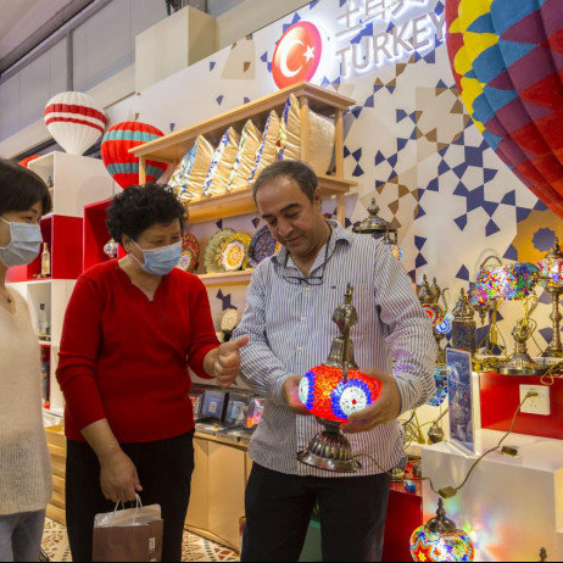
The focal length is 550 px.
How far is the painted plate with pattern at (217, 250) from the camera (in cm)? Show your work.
Endpoints: (222, 228), (211, 272)
Real size: about 29.1 cm
Size in pixels = sqrt((222 - 211)^2 + (272 - 228)^2) = 45 px
Distance from the camera = focal length * real size / size in pixels = 550 * 29.1 / 45 = 355.7 cm
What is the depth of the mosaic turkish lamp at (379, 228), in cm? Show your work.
Endpoints: (354, 222), (401, 258)
Real size: about 25.3 cm
Size in pixels = sqrt((401 - 354)^2 + (258 - 222)^2) = 59 px
Distance from the camera = focal length * real size / size in pixels = 550 * 25.3 / 59 = 235.8 cm
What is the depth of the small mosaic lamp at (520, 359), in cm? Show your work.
Endpoints: (520, 262), (520, 375)
Real size: about 39.4 cm
Size in pixels = 375 - 262 = 113 px
Distance from the camera = focal length * real size / size in pixels = 550 * 39.4 / 113 = 191.8 cm
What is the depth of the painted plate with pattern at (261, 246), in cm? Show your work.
Endpoints: (249, 264), (278, 244)
Real size: about 20.5 cm
Size in pixels = sqrt((278 - 249)^2 + (264 - 244)^2) = 35 px
Distance from the camera = focal length * real size / size in pixels = 550 * 20.5 / 35 = 322.1 cm
